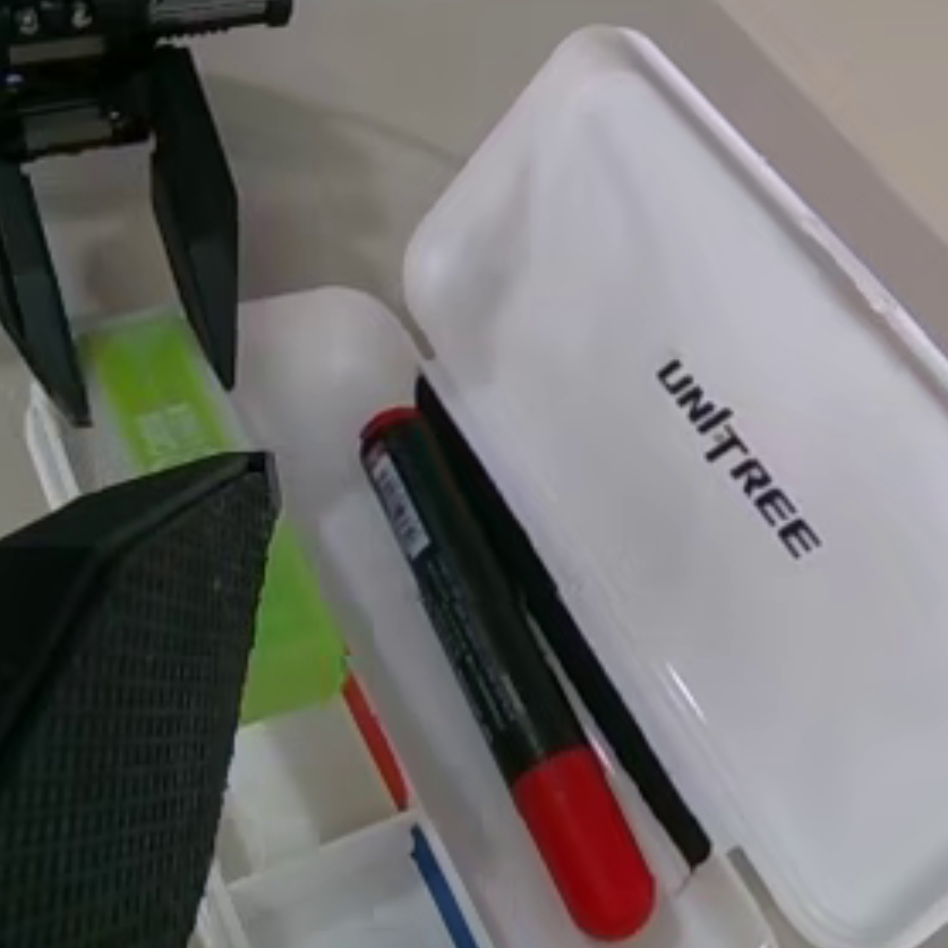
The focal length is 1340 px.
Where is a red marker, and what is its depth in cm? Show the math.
Pixel: (558, 783)
Edge pixels: (467, 694), (540, 658)
Span in the image = √((540 − 467)² + (694 − 658)²) = 81 px
True span ≈ 1.6 cm
Depth = focal length × true span ÷ span in the image = 1340 × 1.6 ÷ 81 = 26.5 cm
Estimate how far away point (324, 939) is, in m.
0.23
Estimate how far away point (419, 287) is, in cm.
31.3
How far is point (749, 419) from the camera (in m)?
0.26
